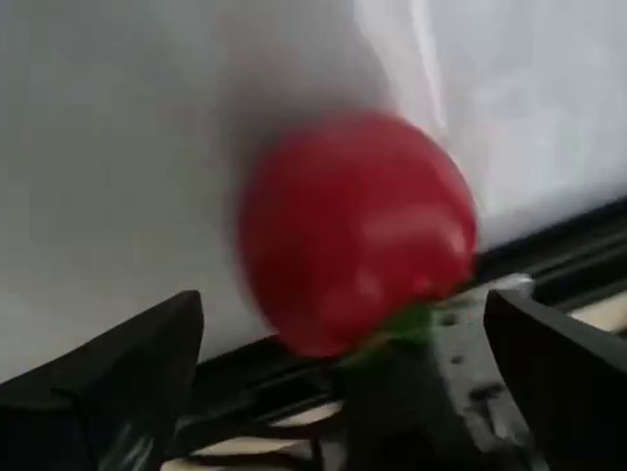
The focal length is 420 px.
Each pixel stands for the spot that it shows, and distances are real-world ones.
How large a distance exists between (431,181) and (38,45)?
11.2 centimetres

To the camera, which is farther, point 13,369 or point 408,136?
point 13,369

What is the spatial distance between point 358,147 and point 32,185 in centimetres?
10.9

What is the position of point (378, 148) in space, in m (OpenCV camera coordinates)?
(0.018, -0.025, 0.121)

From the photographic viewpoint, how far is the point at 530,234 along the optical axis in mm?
217

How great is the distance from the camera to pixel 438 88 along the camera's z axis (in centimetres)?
14.4

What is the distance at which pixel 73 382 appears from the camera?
6.1 centimetres

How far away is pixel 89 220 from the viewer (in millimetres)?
154

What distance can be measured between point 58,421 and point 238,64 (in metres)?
0.104

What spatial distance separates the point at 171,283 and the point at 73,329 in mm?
57

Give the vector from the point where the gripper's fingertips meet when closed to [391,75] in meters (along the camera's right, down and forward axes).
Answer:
(0.017, -0.071, 0.028)

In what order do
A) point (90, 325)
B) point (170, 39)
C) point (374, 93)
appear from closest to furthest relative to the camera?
point (170, 39), point (374, 93), point (90, 325)

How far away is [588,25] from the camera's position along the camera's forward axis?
5.46 inches

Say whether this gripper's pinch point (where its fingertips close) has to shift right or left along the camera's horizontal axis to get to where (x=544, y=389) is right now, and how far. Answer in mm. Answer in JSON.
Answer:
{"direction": "right", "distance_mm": 38}

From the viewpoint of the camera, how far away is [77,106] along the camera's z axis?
0.405ft

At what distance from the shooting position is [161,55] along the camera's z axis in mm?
118

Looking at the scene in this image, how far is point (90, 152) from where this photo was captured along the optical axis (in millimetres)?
135

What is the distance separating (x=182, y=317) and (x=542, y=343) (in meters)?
0.074

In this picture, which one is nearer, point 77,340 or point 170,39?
point 170,39

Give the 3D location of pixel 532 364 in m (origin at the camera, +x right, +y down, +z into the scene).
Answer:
(0.045, 0.027, 0.087)

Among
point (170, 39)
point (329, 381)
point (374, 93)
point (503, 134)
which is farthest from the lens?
point (329, 381)

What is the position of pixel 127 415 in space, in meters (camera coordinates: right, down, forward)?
(-0.031, 0.030, 0.070)

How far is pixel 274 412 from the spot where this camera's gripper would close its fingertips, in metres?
0.181

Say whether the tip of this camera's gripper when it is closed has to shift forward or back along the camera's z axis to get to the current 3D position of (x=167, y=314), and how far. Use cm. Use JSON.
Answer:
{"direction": "back", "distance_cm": 2.2}

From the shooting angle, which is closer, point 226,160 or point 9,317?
point 226,160

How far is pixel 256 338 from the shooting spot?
236 mm

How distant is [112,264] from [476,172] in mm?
156
